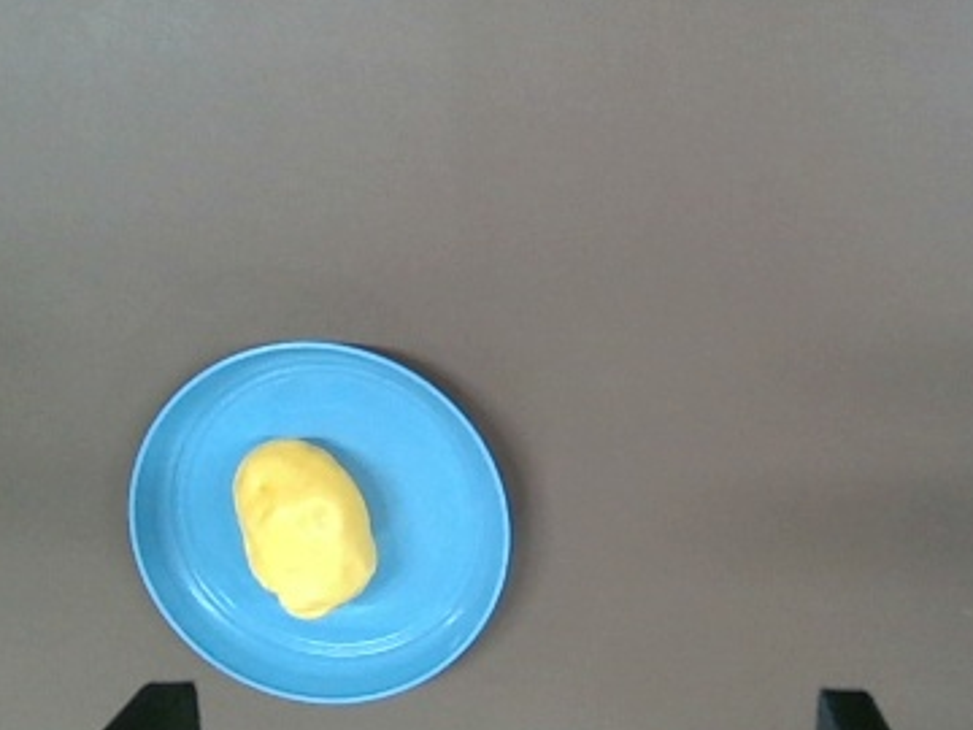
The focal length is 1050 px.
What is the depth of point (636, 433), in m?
0.54
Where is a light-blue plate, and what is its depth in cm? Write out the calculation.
Location: (409, 447)
Endpoints: (131, 523), (509, 523)
Span in the image = 509 − 131 = 378 px
True span ≈ 19.8 cm
Distance from the camera = focal length × true span / span in the image = 1050 × 19.8 / 378 = 55.0 cm
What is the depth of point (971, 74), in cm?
50.2
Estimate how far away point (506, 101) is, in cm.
51.2
